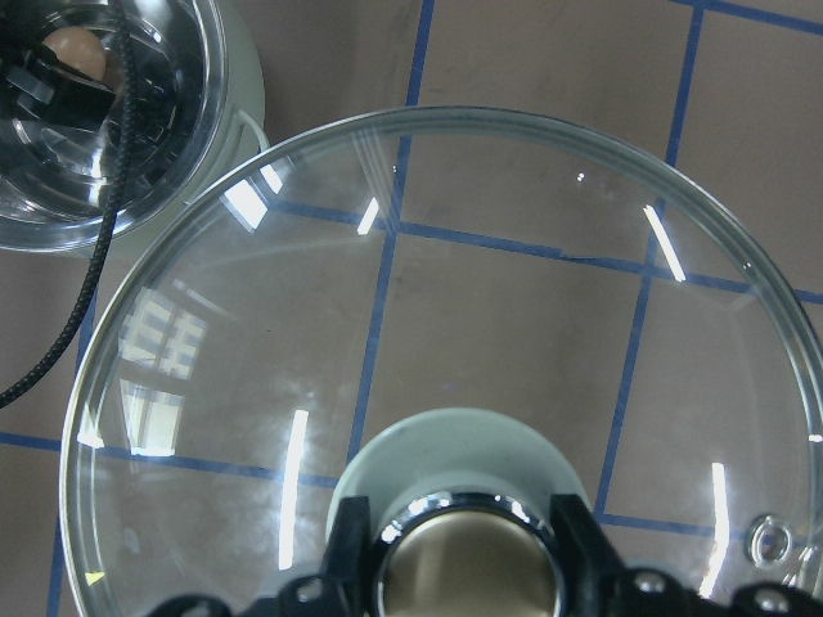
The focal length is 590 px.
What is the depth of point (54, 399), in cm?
51.4
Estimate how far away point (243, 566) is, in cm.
23.2
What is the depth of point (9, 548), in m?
0.523
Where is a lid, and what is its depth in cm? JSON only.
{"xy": [401, 264], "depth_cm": 53.4}
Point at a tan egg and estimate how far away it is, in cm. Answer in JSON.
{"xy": [75, 45], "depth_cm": 43.0}
